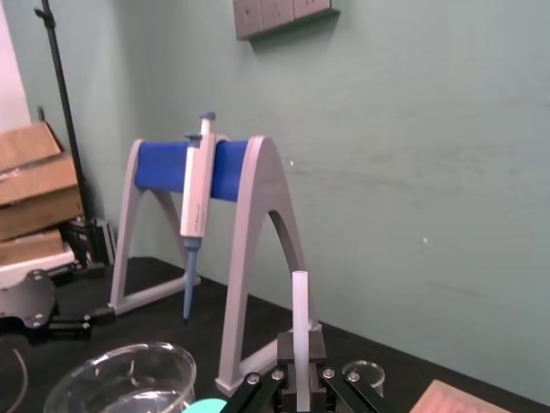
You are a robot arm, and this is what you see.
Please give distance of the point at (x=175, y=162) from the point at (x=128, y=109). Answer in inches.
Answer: 38.1in
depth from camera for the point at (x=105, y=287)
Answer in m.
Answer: 0.673m
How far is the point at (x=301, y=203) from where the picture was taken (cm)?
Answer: 84.2cm
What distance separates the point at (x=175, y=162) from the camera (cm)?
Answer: 49.5cm
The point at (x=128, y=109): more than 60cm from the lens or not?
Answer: yes
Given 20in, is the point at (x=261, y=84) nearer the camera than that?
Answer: no
